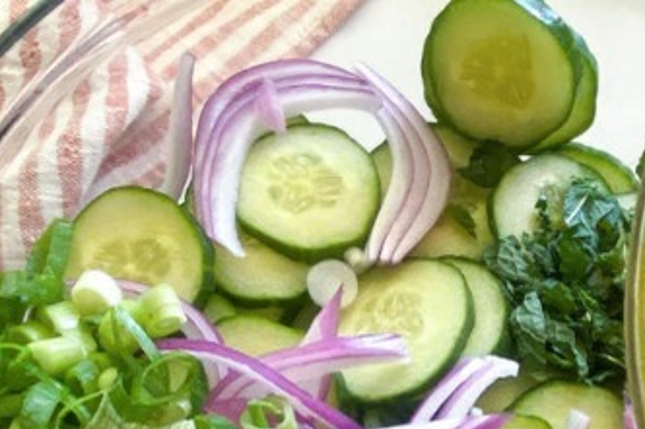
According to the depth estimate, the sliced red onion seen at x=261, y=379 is 0.574 meters from the camera.
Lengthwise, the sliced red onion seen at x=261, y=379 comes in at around 0.054 meters.
